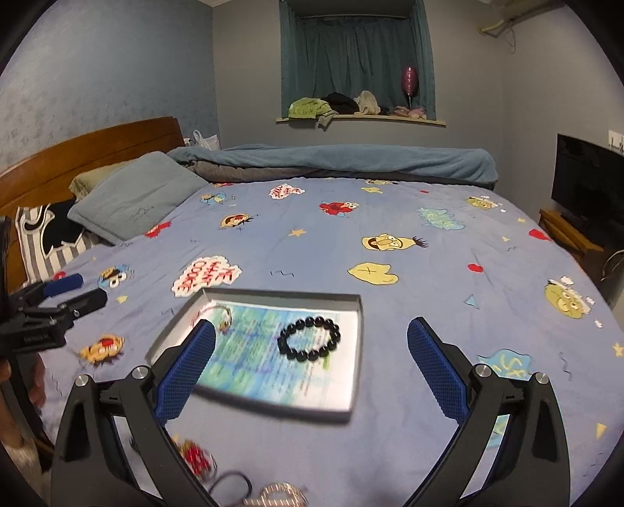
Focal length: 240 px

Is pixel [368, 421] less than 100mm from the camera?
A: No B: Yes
A
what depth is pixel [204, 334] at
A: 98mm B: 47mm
A
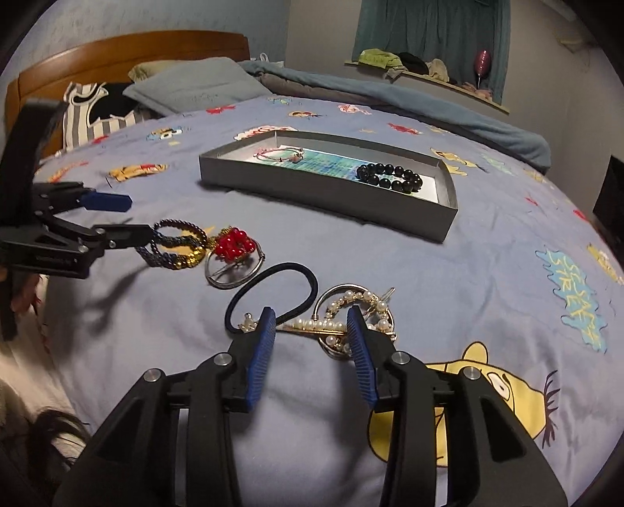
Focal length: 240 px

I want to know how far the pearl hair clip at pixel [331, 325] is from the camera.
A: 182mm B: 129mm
B
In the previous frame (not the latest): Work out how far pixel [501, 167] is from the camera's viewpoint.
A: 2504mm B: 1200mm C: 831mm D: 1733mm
D
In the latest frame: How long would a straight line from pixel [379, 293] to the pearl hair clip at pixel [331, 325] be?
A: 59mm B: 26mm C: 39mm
C
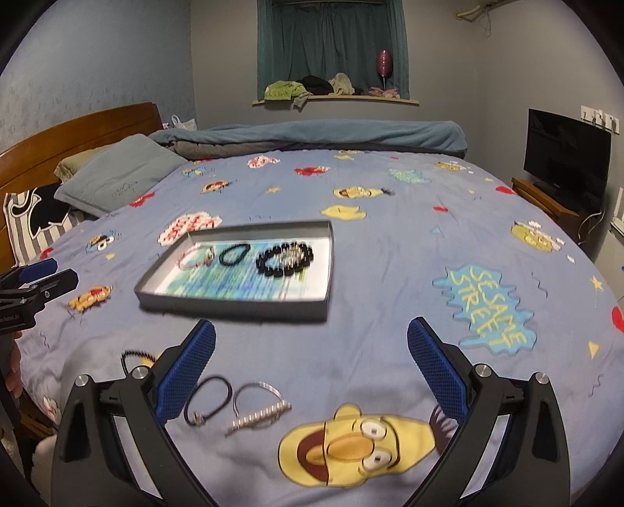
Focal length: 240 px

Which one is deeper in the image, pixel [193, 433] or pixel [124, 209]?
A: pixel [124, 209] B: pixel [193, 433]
A
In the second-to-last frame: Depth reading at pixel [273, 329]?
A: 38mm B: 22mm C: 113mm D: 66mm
C
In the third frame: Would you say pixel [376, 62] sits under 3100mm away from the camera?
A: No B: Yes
B
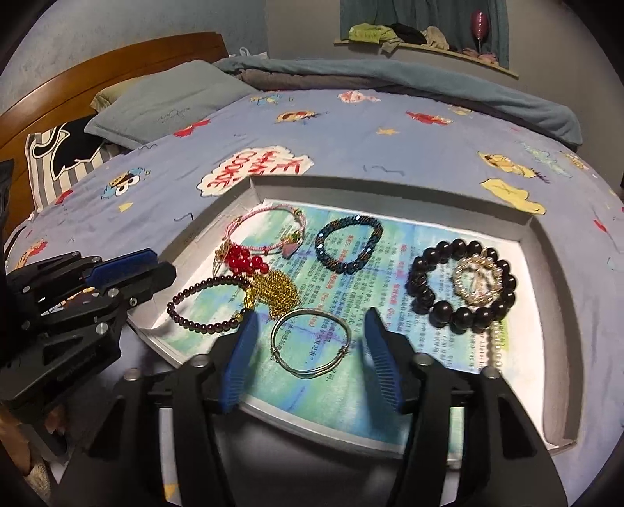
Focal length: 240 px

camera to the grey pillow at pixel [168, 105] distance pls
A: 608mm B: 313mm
A
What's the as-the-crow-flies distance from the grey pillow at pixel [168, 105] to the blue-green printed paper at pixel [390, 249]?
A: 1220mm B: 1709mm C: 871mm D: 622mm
C
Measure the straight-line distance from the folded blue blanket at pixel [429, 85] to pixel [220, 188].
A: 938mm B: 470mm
A
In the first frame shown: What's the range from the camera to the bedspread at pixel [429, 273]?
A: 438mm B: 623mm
A
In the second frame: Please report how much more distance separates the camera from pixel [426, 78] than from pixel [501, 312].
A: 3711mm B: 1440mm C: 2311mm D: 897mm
B
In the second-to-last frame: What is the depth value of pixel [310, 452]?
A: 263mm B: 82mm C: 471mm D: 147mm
D
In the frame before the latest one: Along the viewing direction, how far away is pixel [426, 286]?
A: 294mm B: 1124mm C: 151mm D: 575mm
A
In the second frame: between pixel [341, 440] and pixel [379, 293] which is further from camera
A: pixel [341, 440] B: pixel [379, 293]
B
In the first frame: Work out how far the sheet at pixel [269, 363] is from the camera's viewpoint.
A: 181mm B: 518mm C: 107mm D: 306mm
D
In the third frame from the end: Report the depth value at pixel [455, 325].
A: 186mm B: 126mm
B
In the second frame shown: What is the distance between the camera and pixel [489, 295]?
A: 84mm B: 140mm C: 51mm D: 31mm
B
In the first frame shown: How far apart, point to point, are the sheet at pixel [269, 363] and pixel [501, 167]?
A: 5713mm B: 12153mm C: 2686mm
C
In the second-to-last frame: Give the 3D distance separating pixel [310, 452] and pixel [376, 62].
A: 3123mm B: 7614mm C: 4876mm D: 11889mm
A
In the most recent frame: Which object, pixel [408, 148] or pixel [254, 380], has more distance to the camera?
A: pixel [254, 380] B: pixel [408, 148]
B
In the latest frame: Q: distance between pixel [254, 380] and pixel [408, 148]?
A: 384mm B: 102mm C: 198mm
A
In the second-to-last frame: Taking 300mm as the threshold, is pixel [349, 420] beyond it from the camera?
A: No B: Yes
A
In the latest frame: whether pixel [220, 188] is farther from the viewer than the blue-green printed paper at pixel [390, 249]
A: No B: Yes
B
